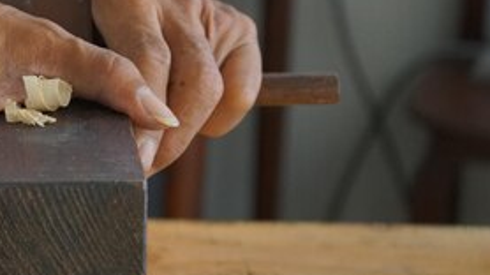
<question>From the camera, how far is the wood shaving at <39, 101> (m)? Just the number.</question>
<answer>0.974</answer>
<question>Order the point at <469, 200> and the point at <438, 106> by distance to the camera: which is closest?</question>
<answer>point at <438, 106></answer>
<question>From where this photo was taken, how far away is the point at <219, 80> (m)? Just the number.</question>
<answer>1.024</answer>
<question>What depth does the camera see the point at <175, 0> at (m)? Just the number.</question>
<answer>1.057</answer>
